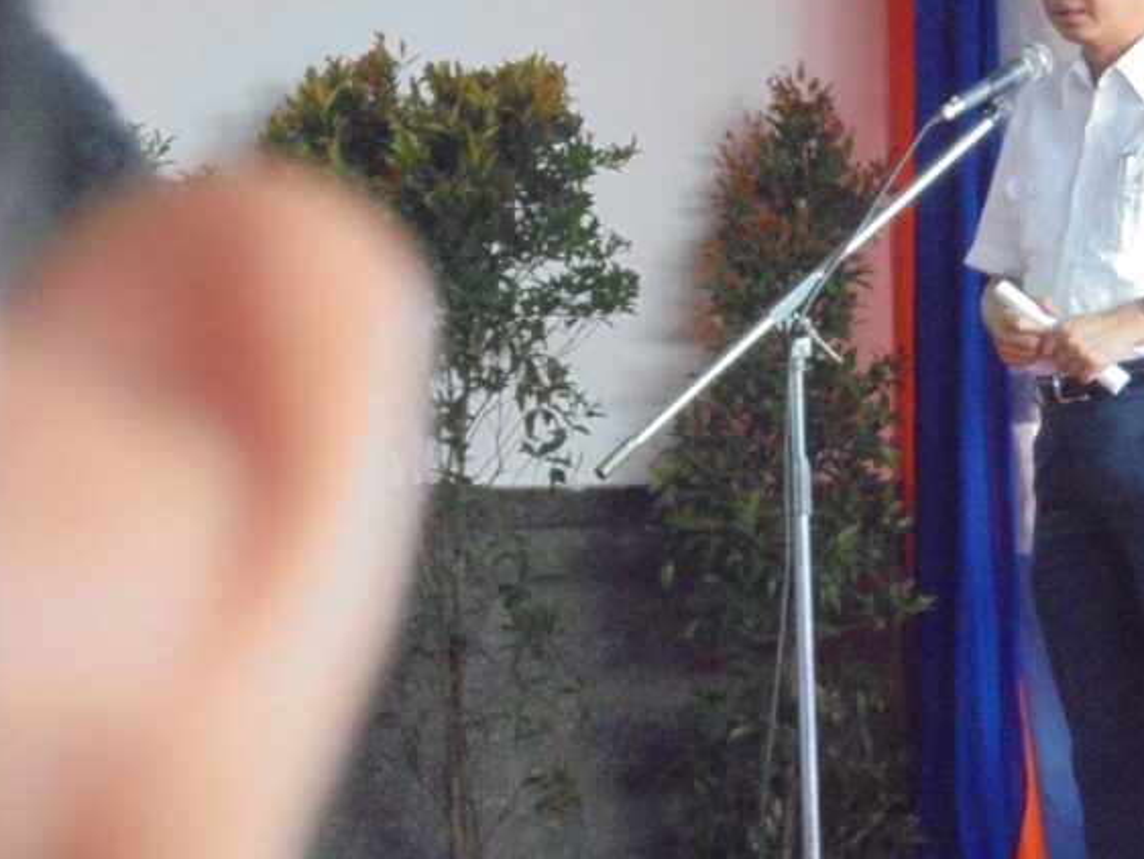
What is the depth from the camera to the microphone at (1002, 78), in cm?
960.0
